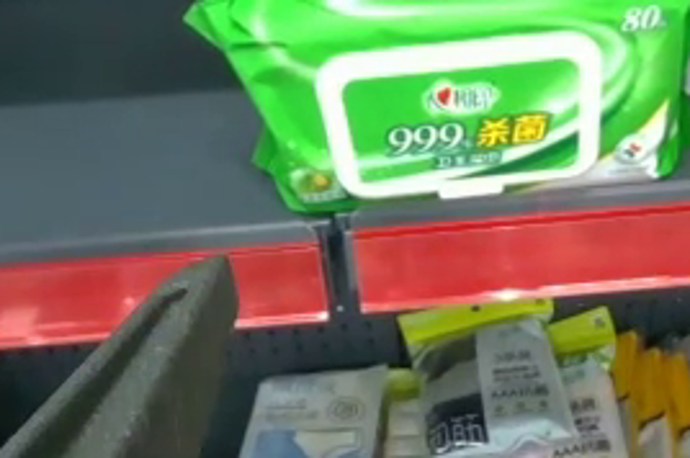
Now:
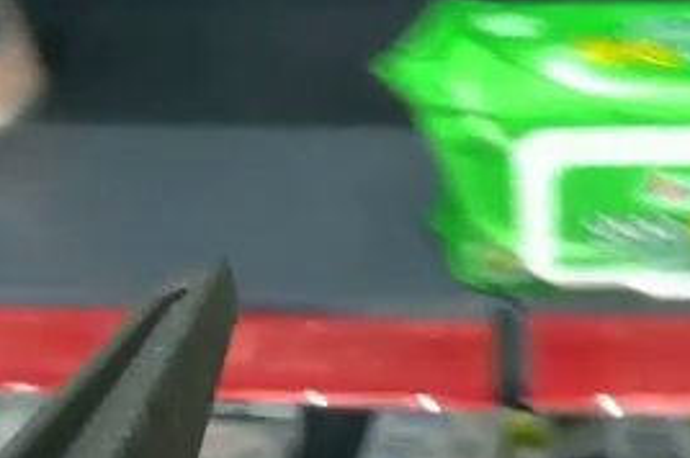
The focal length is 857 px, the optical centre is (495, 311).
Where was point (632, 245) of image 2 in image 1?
[428, 153]
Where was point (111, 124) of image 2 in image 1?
out of view
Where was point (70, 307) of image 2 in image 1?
out of view
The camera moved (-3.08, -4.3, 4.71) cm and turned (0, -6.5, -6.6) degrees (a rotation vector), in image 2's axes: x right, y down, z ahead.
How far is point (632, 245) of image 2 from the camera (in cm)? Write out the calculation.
Match in image 1: (428, 153)
Lens distortion: small
With the camera's turn undone = (428, 153) rotated by (0, 6.5, 6.6) degrees = (544, 152)
Parallax in y = 152 - 245 = -93 px
Pixels from centre = 152 - 311 = -159 px
Depth = (focal length · move down - pixels from centre · move ahead) / parallax = (857 · (-4.3) - (-159) · 4.71) / (-93) = (-3685.1 - (-748.89)) / (-93) = -2936.21 / (-93) = 31.6 cm
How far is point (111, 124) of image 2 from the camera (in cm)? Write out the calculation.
Match in image 1: out of view, so can't triangulate
Depth by eye ≈ 46.4 cm
